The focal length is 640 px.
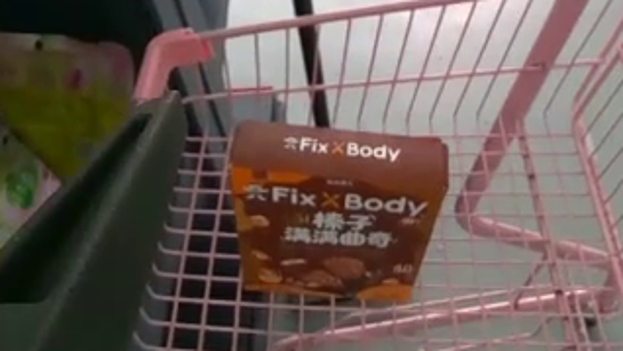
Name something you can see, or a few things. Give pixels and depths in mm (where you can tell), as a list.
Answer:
- pink wire cart (404, 10)
- brown rectangular cardboard box (337, 210): 419 mm

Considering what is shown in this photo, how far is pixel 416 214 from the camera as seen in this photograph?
0.417 metres

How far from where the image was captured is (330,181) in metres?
0.395

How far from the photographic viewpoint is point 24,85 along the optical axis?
0.613m

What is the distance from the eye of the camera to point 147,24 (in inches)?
24.31

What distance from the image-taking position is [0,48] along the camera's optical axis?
1.944 feet

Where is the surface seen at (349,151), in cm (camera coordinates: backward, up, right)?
(-40.2, 1.5, 2.5)

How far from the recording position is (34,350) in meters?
0.076

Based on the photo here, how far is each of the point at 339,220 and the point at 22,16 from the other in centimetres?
37.8

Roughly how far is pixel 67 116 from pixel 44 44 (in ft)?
0.238

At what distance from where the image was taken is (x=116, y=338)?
9.9cm

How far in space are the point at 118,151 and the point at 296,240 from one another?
1.148 ft

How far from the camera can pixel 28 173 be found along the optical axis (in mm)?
516

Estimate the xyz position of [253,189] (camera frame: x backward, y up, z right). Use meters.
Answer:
(-0.410, -0.008, -0.035)
